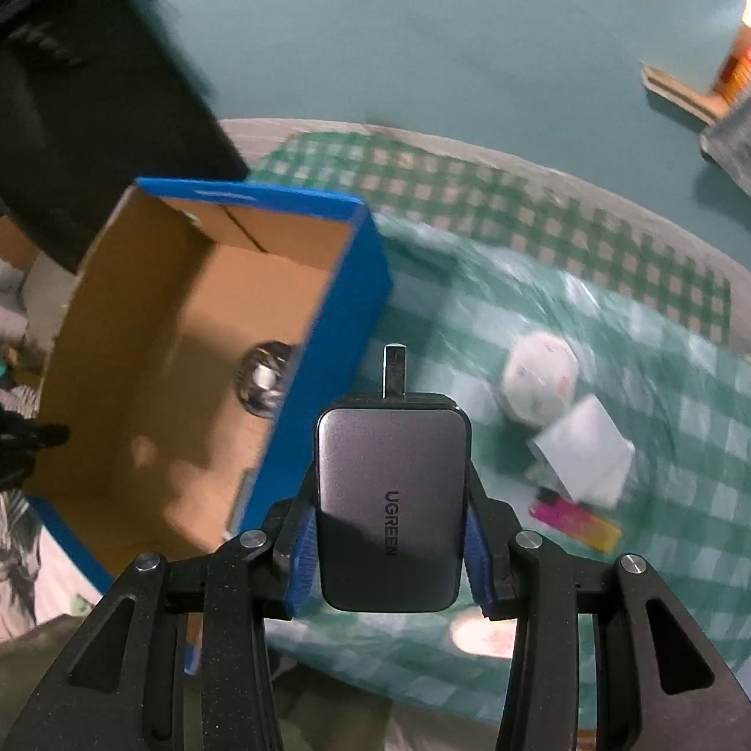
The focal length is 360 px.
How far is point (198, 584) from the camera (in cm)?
6.2
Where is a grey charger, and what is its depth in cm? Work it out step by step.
Pixel: (391, 454)
Edge pixels: (317, 478), (467, 478)
Size in pixels = 467 - 317 = 150 px
True size ≈ 3.9 cm
Depth = focal length × true size / size in pixels = 360 × 3.9 / 150 = 9.4 cm
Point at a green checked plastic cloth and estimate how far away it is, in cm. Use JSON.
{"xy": [489, 205], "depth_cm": 63.3}
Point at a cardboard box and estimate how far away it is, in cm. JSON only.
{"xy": [195, 271], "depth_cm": 31.9}
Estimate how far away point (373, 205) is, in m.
0.707
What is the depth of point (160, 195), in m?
0.237
